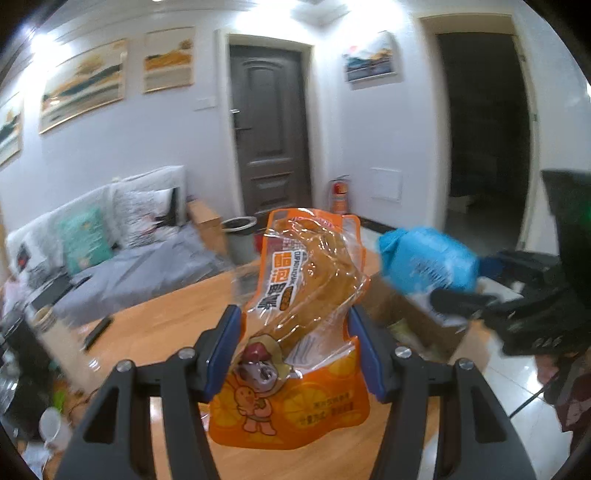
Comparing the wooden table at (155, 332) and the blue snack pack at (429, 259), the more distant object is the wooden table.
The range from the camera to the spot at pixel (411, 163) is 5.2 feet.
In the real scene, the wooden table at (155, 332) and the sofa at (111, 240) are separated by 4.1 feet, point to point.
Between the spot at pixel (347, 165) and the dark door at (273, 129), the distance is 2.8 feet.
The image puts the spot at pixel (467, 150) at a depth of 5.6 feet.
The spot at pixel (467, 150) lies at a distance from the blue snack pack at (429, 259) of about 8.4 feet.
